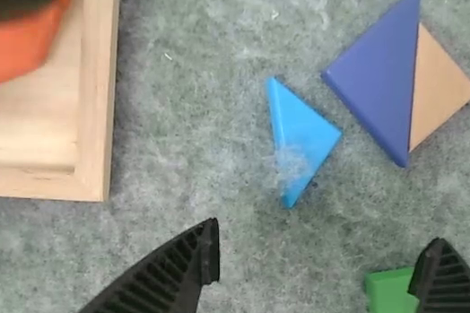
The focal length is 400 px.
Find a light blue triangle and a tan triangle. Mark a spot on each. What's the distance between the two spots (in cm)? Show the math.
Light blue triangle: pixel (297, 136), depth: about 14.5 cm
Tan triangle: pixel (435, 87), depth: about 14.9 cm
Offset across the image: about 5.4 cm
Depth offset = 14.9 - 14.5 = 0.4 cm
Distance = sqrt(offset across the image^2 + depth offset^2) = sqrt(5.4^2 + 0.4^2) = 5.4 cm
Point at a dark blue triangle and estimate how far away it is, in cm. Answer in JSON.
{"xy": [383, 73], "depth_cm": 14.8}
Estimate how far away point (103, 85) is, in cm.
14.0
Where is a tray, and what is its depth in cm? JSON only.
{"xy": [100, 87], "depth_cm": 14.0}
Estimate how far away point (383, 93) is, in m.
0.15
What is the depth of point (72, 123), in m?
0.15
